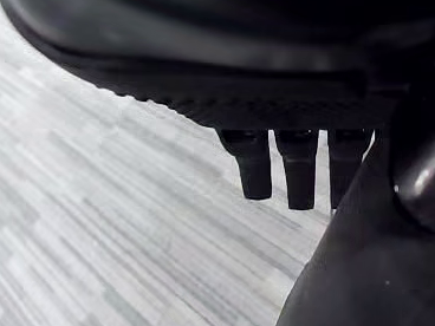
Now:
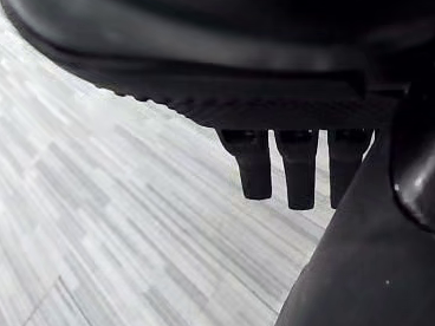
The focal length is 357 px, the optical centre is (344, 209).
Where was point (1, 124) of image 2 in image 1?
out of view
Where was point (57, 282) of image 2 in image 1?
out of view
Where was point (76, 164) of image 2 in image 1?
[0, 176]
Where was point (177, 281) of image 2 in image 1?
[119, 309]
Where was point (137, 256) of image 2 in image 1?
[72, 281]
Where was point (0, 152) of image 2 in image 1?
out of view
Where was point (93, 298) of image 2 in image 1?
out of view
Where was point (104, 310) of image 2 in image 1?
out of view
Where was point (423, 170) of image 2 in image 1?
on the gripper
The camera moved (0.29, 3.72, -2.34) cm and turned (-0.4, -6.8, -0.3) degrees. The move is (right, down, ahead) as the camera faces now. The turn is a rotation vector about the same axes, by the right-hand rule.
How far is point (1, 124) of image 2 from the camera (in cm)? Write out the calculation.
In image 1: out of view, so can't triangulate
Estimated depth: about 155.6 cm
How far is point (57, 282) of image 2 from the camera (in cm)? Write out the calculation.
In image 1: out of view, so can't triangulate
Estimated depth: about 106.5 cm
